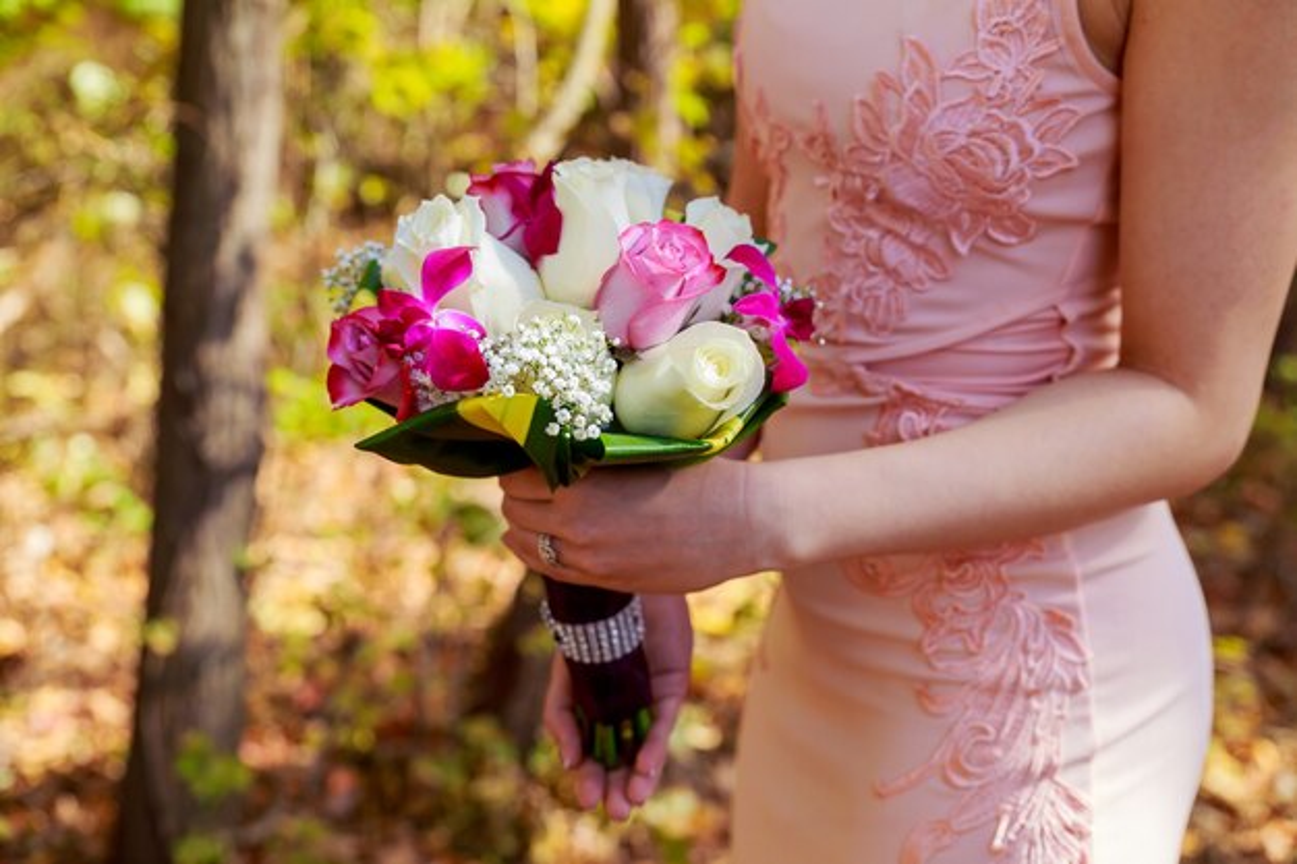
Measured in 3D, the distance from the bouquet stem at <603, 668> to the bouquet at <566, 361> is 274mm.
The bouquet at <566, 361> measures 235mm across.
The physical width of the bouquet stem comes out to 45mm.
